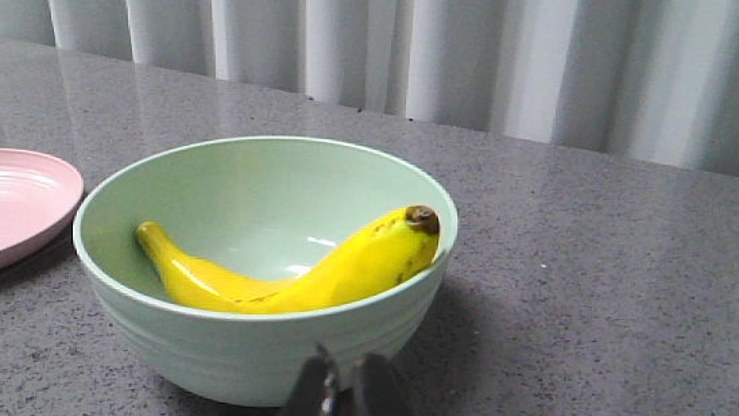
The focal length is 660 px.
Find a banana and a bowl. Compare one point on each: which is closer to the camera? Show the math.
Banana: at (391, 249), depth ~ 29.5 cm
Bowl: at (262, 205), depth ~ 43.3 cm
Depths: 29.5 < 43.3
Closer to the camera: banana
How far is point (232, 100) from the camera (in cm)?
78.9
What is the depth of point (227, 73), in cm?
84.6
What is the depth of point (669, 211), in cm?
56.0
